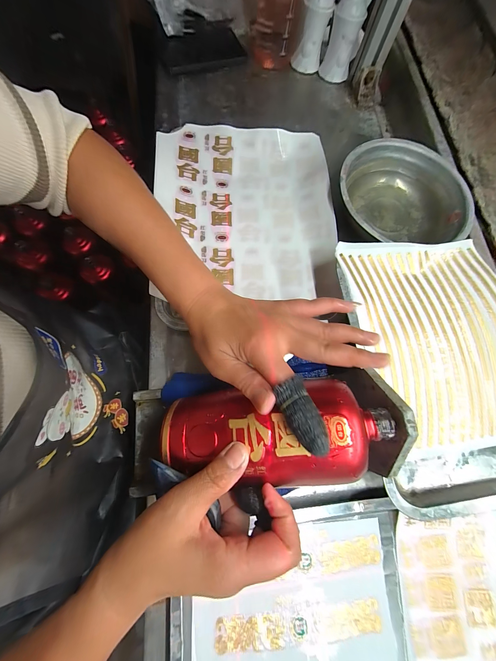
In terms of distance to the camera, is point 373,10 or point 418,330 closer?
point 418,330

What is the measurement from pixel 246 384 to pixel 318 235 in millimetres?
287

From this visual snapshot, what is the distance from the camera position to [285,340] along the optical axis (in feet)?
0.655

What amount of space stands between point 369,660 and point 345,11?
0.909 m

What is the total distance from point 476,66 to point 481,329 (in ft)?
1.929

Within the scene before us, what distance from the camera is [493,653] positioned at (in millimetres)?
257

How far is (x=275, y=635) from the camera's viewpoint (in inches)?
9.63

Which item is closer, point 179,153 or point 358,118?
point 179,153

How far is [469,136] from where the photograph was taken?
439 mm

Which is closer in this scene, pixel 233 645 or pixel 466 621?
pixel 233 645

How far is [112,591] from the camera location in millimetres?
155

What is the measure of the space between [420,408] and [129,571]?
0.304m

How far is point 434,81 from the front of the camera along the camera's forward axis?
18.85 inches

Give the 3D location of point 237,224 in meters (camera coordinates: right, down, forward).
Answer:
(-0.016, -0.165, 0.380)

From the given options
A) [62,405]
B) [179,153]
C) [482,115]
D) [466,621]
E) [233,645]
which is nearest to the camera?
[62,405]

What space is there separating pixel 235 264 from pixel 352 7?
0.504 metres

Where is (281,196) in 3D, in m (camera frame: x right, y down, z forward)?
(0.055, -0.223, 0.405)

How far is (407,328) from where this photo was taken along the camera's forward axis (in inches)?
12.14

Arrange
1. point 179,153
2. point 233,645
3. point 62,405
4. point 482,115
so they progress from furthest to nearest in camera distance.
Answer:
point 482,115 > point 179,153 > point 233,645 > point 62,405

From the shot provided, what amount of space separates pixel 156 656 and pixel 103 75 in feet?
6.391

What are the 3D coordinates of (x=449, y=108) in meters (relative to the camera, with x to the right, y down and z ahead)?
(0.377, -0.415, 0.457)

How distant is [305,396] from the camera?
0.571 ft

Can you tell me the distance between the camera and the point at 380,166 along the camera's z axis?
1.344 ft
